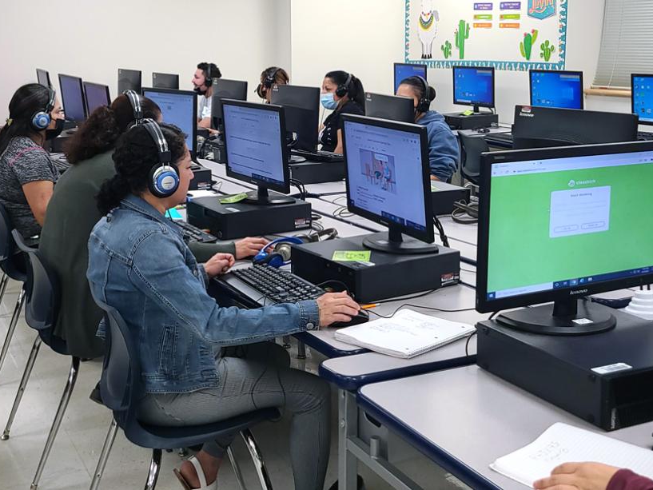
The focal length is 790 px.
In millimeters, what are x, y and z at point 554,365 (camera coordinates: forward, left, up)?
(1488, -423, -224)

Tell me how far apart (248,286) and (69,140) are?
0.92m

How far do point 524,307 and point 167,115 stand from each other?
8.39ft

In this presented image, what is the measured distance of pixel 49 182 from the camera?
3239 mm

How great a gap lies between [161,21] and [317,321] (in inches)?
226

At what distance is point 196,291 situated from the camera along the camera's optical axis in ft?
6.03

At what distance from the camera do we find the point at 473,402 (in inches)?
59.9

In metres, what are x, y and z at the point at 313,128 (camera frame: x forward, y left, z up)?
(3.84, 0.06, 0.57)

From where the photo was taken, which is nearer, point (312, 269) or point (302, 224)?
point (312, 269)

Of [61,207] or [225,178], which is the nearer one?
[61,207]

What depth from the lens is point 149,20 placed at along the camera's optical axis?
6945 mm

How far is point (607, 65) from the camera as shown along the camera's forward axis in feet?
20.2

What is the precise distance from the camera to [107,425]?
2.89 meters

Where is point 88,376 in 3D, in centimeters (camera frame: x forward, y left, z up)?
(336, 103, -57)

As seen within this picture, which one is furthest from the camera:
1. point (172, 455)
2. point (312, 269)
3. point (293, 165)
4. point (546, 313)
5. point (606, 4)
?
point (606, 4)

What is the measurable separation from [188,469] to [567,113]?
1.77 m

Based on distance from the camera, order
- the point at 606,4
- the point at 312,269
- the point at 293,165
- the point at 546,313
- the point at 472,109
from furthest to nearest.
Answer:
the point at 472,109, the point at 606,4, the point at 293,165, the point at 312,269, the point at 546,313

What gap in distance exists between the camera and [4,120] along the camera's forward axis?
6.49 meters

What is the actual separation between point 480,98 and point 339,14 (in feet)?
5.37

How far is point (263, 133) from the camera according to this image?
2.86 m

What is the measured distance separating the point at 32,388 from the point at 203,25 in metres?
4.74

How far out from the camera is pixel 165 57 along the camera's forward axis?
7088 millimetres

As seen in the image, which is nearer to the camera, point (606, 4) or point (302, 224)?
point (302, 224)
